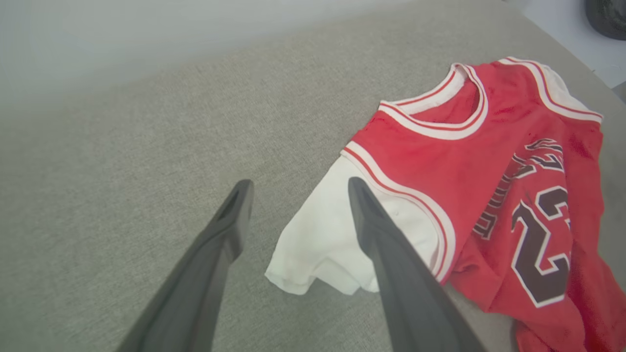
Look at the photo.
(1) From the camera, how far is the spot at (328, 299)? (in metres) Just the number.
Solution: 0.18
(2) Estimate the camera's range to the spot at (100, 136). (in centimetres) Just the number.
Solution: 22
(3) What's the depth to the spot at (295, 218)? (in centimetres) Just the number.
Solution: 20
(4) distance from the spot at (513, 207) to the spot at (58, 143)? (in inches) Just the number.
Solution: 17
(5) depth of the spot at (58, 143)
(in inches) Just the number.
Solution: 9
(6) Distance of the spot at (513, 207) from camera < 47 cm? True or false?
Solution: true
